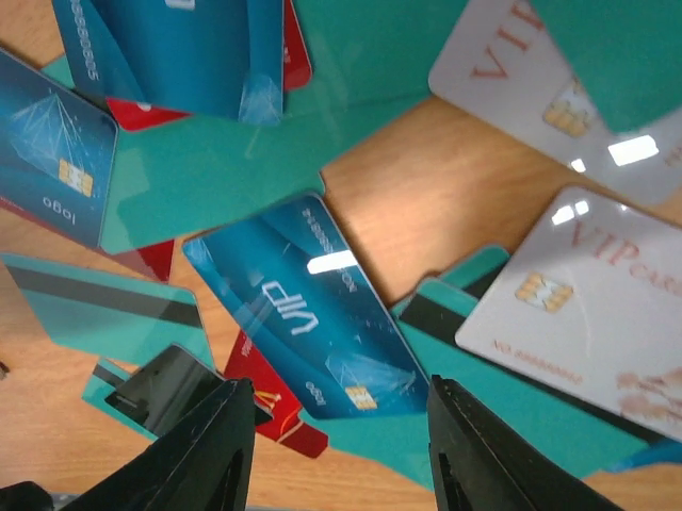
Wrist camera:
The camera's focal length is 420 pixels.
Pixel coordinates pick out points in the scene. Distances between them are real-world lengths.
How far is pixel (94,404) away from pixel (409,341)? Tell me briefly.
Going straight from pixel (94,404) to pixel (409,341) covers 19 cm.

At what distance from the camera does pixel (409,341) appear? Tell me briefly.
The distance between the lens and pixel (409,341) is 13 cm.

From where this photo was taken, how far away is pixel (541,231)? Tell me briefly.
Pixel (541,231) is at a depth of 10 cm.

Guess how far pixel (94,404) is from the lens. Answer in a sentence.
From the viewpoint of this photo, pixel (94,404) is 22 cm away.

pixel (475,203) further than 23 cm from cam
(yes/no)
no

